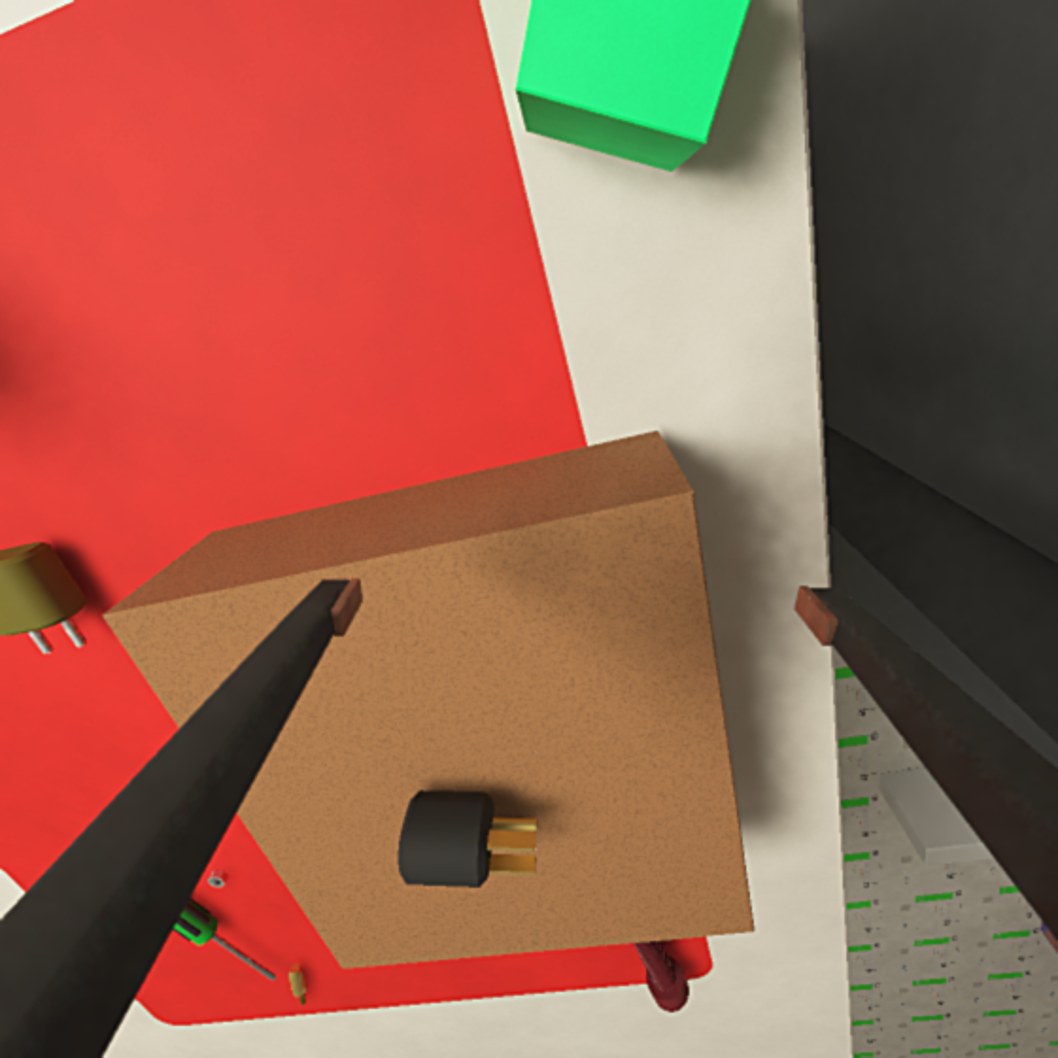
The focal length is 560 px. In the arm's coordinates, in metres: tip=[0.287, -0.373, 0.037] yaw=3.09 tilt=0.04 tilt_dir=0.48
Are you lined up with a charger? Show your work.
Charger: at (461, 841)
Where the gripper would land: (570, 446)
Offset right in the picture ≈ -0.033 m
Offset up in the picture ≈ -0.112 m
Picture right, in the arm's axes = (cos(yaw), sin(yaw)) = (cos(3.09), sin(3.09)) = (-0.999, 0.052)
Picture up, in the arm's axes = (-sin(yaw), cos(yaw)) = (-0.052, -0.999)
Move = offset right × picture right + offset up × picture up = -0.033 × (-0.999, 0.052) + (-0.112) × (-0.052, -0.999) = (0.039, 0.110) m
Target = tip + move = (0.287, -0.373) + (0.039, 0.110) = (0.326, -0.263) m
Distance to move = √(0.039² + 0.110²) = 0.117 m
Lined up (within 0.02 m)? 0.117 ≥ 0.02, so no
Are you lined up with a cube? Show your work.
Cube: at (628, 74)
Where the gripper would land: (570, 446)
Offset right in the picture ≈ 0.007 m
Offset up in the picture ≈ 0.108 m
Picture right, in the arm's axes = (cos(yaw), sin(yaw)) = (cos(3.09), sin(3.09)) = (-0.999, 0.052)
Picture up, in the arm's axes = (-sin(yaw), cos(yaw)) = (-0.052, -0.999)
Move = offset right × picture right + offset up × picture up = 0.007 × (-0.999, 0.052) + 0.108 × (-0.052, -0.999) = (-0.013, -0.108) m
Target = tip + move = (0.287, -0.373) + (-0.013, -0.108) = (0.274, -0.481) m
Distance to move = √((-0.013)² + (-0.108)²) = 0.109 m
Lined up (within 0.02 m)? 0.109 ≥ 0.02, so no
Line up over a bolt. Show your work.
Bolt: at (664, 977)
Where the gripper would land: (570, 446)
Offset right in the picture ≈ 0.073 m
Offset up in the picture ≈ -0.333 m
Picture right, in the arm's axes = (cos(yaw), sin(yaw)) = (cos(3.09), sin(3.09)) = (-0.999, 0.052)
Picture up, in the arm's axes = (-sin(yaw), cos(yaw)) = (-0.052, -0.999)
Move = offset right × picture right + offset up × picture up = 0.073 × (-0.999, 0.052) + (-0.333) × (-0.052, -0.999) = (-0.056, 0.336) m
Target = tip + move = (0.287, -0.373) + (-0.056, 0.336) = (0.231, -0.037) m
Distance to move = √((-0.056)² + 0.336²) = 0.341 m
Lined up already (within 0.02 m)? 0.341 ≥ 0.02, so no
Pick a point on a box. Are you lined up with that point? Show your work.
Box: at (488, 686)
Where the gripper would land: (570, 446)
Offset right in the picture ≈ -0.027 m
Offset up in the picture ≈ -0.065 m
Picture right, in the arm's axes = (cos(yaw), sin(yaw)) = (cos(3.09), sin(3.09)) = (-0.999, 0.052)
Picture up, in the arm's axes = (-sin(yaw), cos(yaw)) = (-0.052, -0.999)
Move = offset right × picture right + offset up × picture up = -0.027 × (-0.999, 0.052) + (-0.065) × (-0.052, -0.999) = (0.030, 0.064) m
Target = tip + move = (0.287, -0.373) + (0.030, 0.064) = (0.317, -0.309) m
Distance to move = √(0.030² + 0.064²) = 0.071 m
Lined up (within 0.02 m)? 0.071 ≥ 0.02, so no
